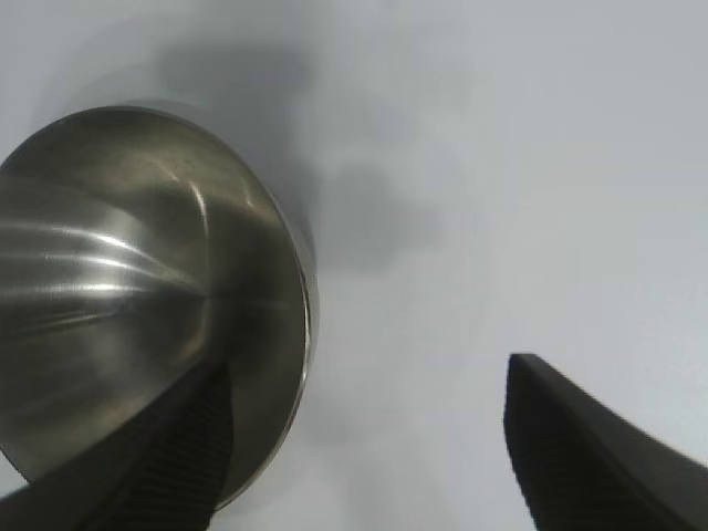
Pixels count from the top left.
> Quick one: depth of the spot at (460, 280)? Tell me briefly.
That's 12.8 in.
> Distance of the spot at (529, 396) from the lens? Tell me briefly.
The camera is 4.2 in from the spot at (529, 396).
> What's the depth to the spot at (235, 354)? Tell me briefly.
The depth is 13.5 in.
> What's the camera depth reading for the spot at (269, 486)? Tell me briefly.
About 13.5 in from the camera.
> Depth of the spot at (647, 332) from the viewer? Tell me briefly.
Roughly 11.9 in.
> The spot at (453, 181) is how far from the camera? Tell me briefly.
I'd estimate 12.9 in.
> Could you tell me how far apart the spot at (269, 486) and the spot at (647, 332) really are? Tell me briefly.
I'd say 9.1 in.
